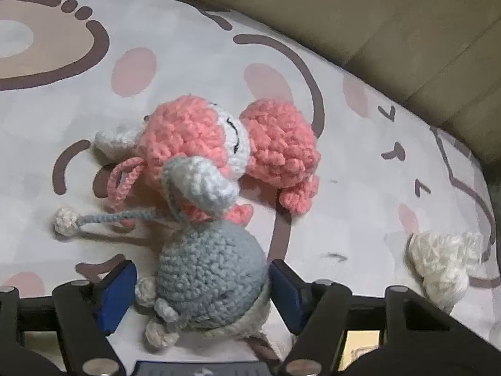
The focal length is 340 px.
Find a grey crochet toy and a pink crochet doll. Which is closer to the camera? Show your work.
Grey crochet toy: pixel (209, 286), depth ≈ 12.4 cm
Pink crochet doll: pixel (194, 128), depth ≈ 15.1 cm
Depths: 12.4 < 15.1
Closer to the camera: grey crochet toy
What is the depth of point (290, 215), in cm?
21.9
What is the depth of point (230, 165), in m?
0.16
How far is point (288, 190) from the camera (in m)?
0.21
